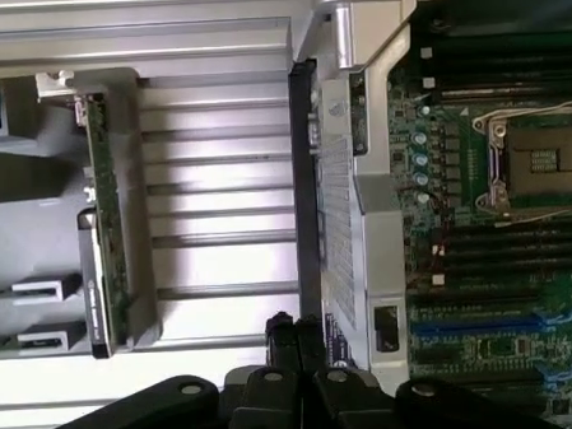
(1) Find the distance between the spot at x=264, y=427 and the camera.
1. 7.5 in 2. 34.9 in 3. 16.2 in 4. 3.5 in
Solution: 4
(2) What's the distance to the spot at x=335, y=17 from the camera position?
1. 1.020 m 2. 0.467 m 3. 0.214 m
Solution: 3
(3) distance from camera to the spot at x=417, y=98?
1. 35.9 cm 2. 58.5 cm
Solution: 1
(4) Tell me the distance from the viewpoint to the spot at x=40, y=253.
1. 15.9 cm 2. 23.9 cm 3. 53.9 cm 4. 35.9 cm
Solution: 4
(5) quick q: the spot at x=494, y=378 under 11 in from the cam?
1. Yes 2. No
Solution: 2
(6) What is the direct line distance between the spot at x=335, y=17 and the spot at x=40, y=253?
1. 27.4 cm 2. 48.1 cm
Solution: 1
